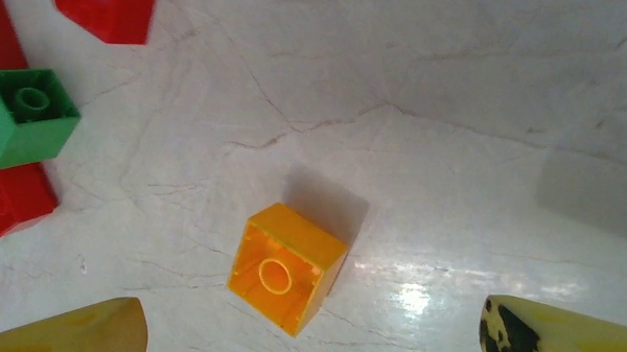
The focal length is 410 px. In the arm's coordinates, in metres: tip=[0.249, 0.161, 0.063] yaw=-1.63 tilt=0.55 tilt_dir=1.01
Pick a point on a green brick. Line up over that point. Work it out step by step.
Green brick: at (28, 115)
Spot straight below the gripper: (386, 237)
Offset right in the image ≈ -0.166 m
Offset up in the image ≈ 0.037 m
Image right, in the arm's axes = (cos(yaw), sin(yaw)) = (cos(-1.63), sin(-1.63)) = (-0.059, -0.998)
Image up, in the arm's axes = (-sin(yaw), cos(yaw)) = (0.998, -0.059)
Move = offset right × image right + offset up × image up = -0.166 × (-0.059, -0.998) + 0.037 × (0.998, -0.059) = (0.047, 0.163) m
Target = tip + move = (0.249, 0.161) + (0.047, 0.163) = (0.296, 0.324) m
Distance to move = √(0.047² + 0.163²) = 0.170 m
Lined up already (within 0.02 m)? 0.170 ≥ 0.02, so no
